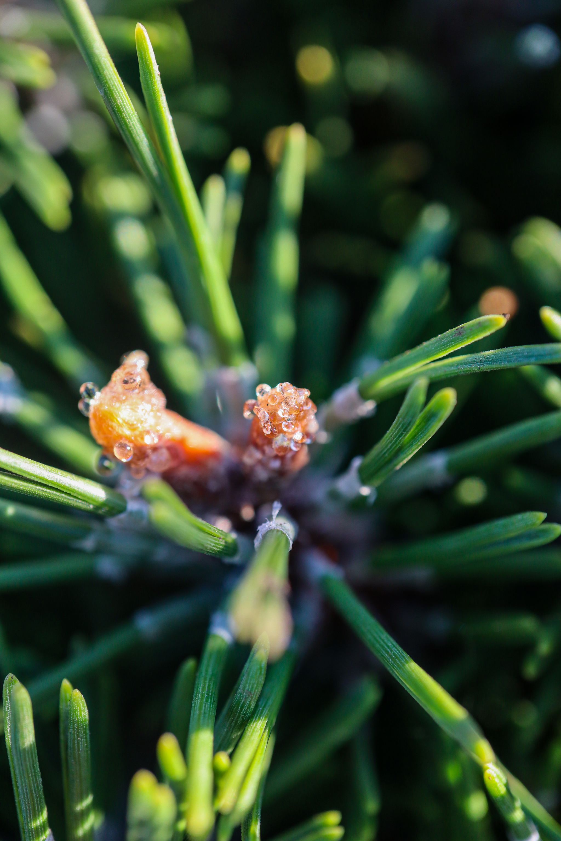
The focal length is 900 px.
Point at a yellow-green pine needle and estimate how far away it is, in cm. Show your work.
Position in the image: (191, 208)
Edge pixels: (138, 23), (239, 362)
Apparent size = √((239 - 138)² + (362 - 23)²) = 354 px
True size ≈ 2.7 cm
Depth = focal length · true size / apparent size = 900 · 2.7 / 354 = 6.9 cm
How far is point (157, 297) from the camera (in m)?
0.091
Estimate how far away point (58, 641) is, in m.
0.091
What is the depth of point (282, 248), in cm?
8.7
